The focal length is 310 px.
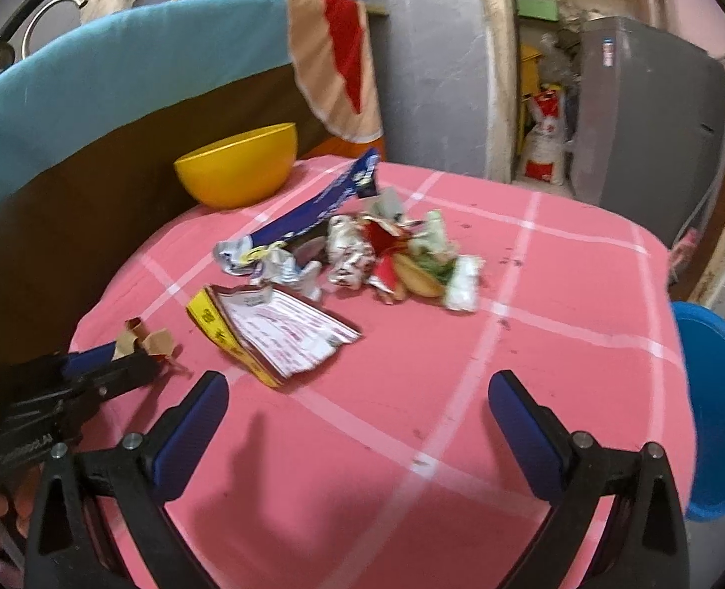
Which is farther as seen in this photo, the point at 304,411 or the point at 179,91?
the point at 179,91

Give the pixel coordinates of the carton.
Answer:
(280, 331)

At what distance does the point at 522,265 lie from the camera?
0.622 feet

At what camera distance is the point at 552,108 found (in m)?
1.012

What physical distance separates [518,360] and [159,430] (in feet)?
0.503

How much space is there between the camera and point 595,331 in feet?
0.442

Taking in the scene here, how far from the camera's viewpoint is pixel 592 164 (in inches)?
32.57

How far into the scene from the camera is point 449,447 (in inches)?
4.38

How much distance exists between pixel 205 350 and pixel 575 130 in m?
1.574

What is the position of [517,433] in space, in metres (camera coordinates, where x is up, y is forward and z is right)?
(-0.046, 0.084, 0.051)

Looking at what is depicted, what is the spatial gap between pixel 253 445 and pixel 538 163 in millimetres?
1588

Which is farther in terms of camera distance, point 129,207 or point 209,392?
point 129,207

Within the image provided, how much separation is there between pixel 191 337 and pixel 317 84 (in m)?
0.402

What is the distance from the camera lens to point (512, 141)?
1.845 ft

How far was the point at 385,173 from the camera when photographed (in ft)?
1.007

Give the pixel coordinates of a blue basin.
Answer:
[719, 410]

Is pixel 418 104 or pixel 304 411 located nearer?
pixel 304 411

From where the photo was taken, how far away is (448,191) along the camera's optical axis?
27.1 centimetres

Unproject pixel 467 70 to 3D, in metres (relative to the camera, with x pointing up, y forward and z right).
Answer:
(0.447, 0.466, 0.215)
